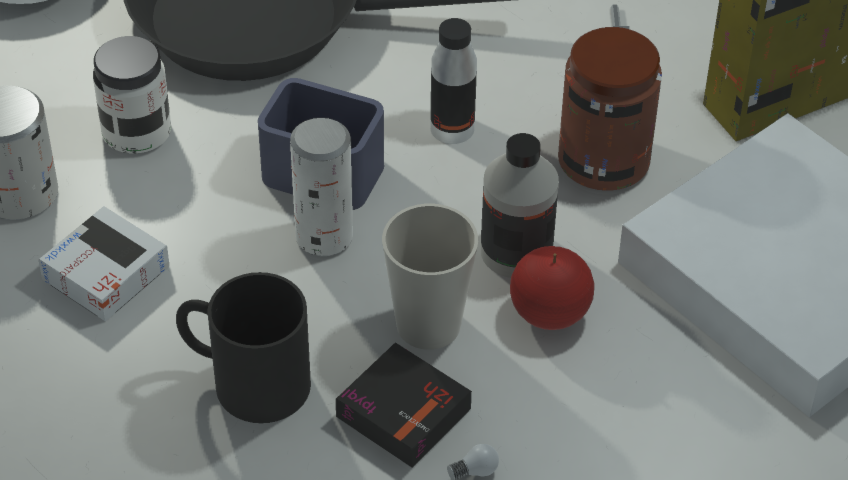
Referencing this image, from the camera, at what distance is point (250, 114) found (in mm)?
1977

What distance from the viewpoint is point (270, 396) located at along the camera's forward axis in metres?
1.700

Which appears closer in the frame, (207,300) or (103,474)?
(103,474)

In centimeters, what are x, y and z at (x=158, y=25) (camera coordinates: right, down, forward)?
(-27.1, -21.9, 205.6)

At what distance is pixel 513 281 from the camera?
177.3 centimetres

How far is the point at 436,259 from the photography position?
5.844ft

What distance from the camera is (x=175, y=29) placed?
2053 millimetres

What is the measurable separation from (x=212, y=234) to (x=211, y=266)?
0.040m

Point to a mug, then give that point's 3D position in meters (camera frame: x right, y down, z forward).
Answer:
(258,369), at (-0.137, 0.107, 1.671)

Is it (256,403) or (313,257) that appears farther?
(313,257)

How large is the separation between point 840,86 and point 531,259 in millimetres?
414

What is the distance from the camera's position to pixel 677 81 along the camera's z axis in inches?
79.30

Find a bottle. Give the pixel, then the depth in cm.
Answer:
(453, 83), 189.2 cm

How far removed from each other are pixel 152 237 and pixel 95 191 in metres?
0.110

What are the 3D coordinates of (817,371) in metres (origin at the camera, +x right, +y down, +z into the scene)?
(0.333, 0.111, 1.703)

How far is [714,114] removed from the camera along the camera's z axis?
6.487 ft

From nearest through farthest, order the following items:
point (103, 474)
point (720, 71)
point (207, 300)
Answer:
point (103, 474) → point (207, 300) → point (720, 71)

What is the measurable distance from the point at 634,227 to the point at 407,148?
0.849 feet

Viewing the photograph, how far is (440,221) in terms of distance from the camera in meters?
1.751
